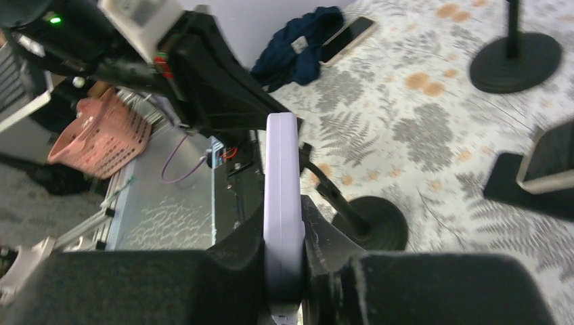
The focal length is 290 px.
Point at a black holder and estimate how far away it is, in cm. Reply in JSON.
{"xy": [517, 61], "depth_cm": 41.8}
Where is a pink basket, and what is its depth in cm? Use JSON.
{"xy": [102, 140], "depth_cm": 88.7}
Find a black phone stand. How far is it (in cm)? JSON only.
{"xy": [553, 203], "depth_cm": 32.1}
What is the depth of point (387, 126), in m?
0.502
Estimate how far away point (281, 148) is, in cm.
10.8
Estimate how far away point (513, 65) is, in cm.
41.9
